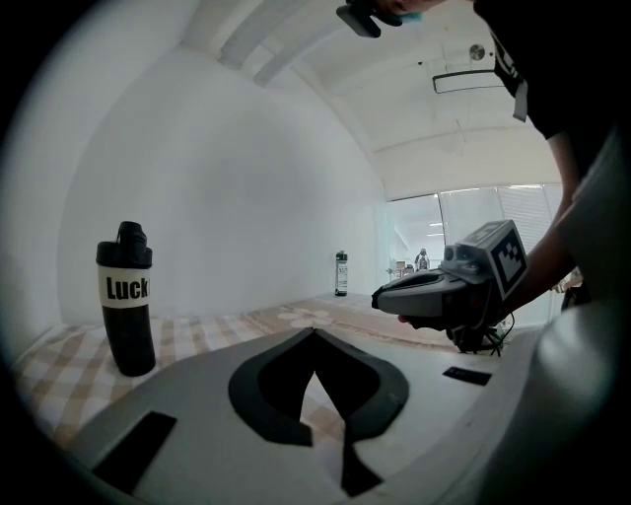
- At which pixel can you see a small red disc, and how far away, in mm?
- I can't answer that: there isn't a small red disc in the photo.
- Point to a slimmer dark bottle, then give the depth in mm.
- x=340, y=273, 850mm
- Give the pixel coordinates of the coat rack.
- I can't find the coat rack in this picture.
